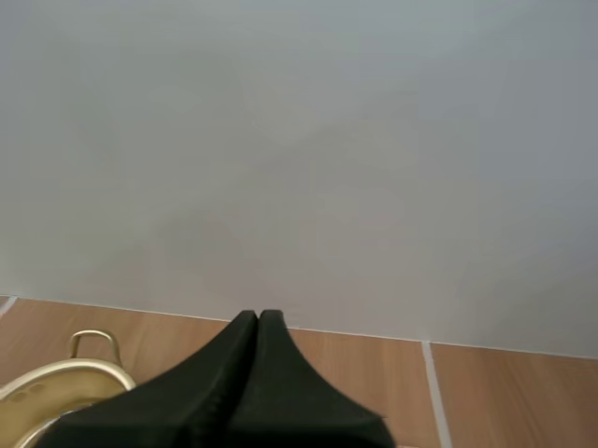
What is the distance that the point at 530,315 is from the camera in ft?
1.494

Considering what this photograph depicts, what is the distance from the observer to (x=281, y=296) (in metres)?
0.478

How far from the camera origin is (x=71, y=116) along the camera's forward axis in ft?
1.100

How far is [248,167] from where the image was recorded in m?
0.354

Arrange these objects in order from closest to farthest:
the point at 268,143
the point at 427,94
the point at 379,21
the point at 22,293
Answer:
the point at 379,21
the point at 427,94
the point at 268,143
the point at 22,293

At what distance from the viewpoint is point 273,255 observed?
429mm

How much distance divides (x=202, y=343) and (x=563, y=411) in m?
0.466

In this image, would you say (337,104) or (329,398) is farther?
(337,104)

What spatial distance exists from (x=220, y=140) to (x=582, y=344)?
0.533 m

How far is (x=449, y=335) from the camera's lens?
0.498 metres

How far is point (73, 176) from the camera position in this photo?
0.382m

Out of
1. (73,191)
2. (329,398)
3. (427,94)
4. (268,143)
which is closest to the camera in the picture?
(329,398)

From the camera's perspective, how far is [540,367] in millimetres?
484

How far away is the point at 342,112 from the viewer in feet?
1.014

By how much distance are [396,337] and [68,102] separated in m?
0.477

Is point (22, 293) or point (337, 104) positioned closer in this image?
point (337, 104)

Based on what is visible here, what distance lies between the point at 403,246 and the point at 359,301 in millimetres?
107

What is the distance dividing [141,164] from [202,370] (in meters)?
0.338

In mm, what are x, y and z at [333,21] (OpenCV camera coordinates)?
(24, -153, 266)

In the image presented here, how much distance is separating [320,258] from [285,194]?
0.096 meters

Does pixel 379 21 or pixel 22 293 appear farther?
pixel 22 293

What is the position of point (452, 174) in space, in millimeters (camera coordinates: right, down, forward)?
(142, -50, 337)

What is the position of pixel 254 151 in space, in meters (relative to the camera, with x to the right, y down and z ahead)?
(-0.044, -0.072, 0.341)
